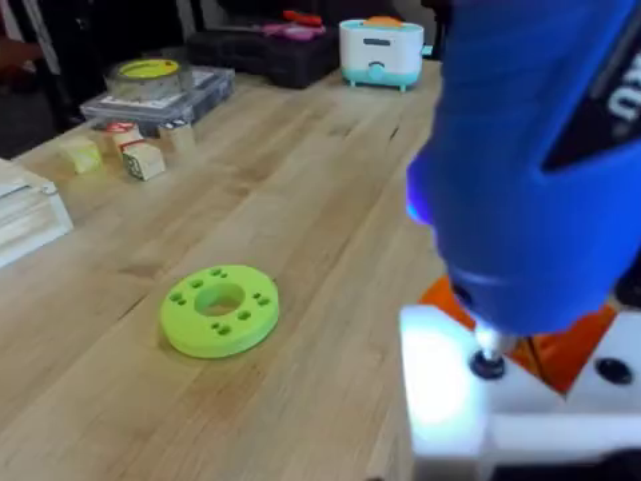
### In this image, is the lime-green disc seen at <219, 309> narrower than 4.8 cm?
No

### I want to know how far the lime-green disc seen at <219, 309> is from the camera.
0.392 m

